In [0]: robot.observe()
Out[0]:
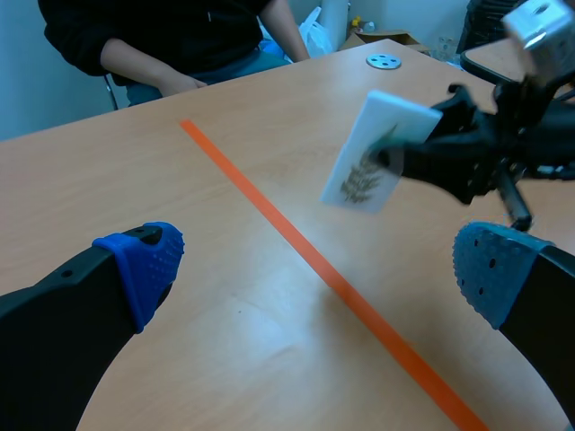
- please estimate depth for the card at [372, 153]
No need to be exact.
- 11 in.
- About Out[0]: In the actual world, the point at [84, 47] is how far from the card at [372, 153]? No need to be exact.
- 31 in.
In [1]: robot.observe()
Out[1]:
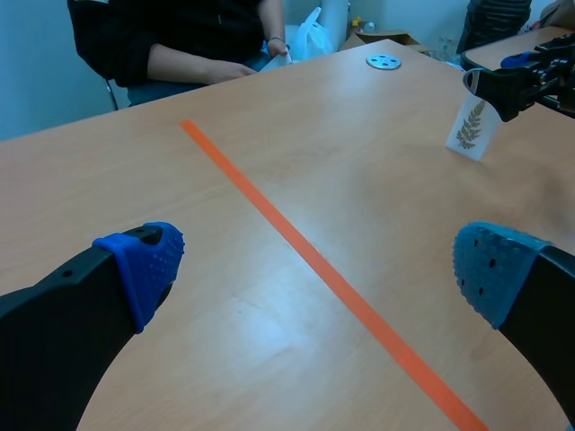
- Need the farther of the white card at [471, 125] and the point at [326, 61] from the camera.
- The point at [326, 61].
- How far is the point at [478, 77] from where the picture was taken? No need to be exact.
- 16 in.
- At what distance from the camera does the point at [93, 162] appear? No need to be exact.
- 20 in.
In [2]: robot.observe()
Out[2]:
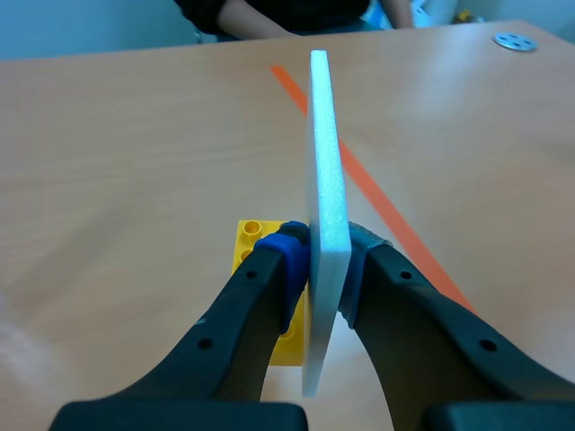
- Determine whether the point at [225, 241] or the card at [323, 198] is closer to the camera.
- The card at [323, 198].
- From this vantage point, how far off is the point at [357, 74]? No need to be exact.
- 20 in.
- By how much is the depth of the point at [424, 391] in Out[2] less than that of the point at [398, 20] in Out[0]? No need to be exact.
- 89 in.
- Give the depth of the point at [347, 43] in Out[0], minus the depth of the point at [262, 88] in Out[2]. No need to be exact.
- 62 in.
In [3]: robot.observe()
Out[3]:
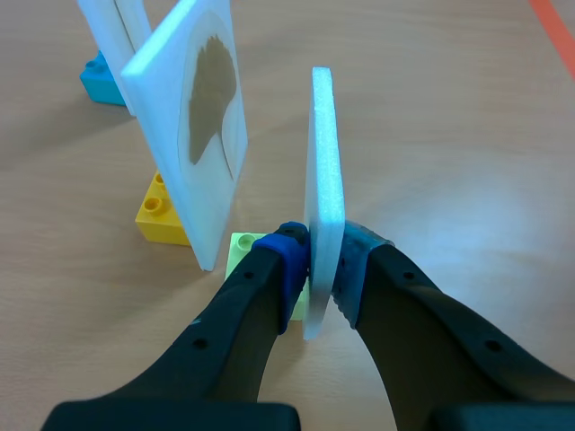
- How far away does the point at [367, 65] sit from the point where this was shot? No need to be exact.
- 10 in.
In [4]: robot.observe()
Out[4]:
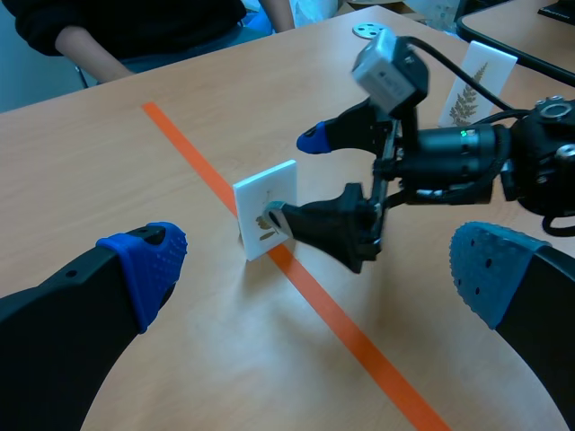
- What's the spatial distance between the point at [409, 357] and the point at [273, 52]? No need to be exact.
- 22 in.
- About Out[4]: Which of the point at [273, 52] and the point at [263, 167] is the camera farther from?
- The point at [273, 52].
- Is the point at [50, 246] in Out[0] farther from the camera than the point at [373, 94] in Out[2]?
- No.
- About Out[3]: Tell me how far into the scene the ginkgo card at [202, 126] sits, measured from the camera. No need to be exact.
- 5 in.
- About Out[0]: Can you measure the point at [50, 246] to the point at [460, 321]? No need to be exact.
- 17 in.
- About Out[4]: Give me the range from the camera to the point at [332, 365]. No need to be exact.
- 11 in.
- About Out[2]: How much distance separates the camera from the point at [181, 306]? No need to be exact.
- 10 in.
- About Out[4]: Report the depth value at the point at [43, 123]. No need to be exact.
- 19 in.
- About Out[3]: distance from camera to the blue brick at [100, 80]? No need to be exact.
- 8 in.
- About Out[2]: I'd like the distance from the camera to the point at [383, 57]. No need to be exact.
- 22 in.
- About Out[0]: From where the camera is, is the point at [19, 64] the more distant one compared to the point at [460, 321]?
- Yes.
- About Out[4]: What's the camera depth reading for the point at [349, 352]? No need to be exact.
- 11 in.
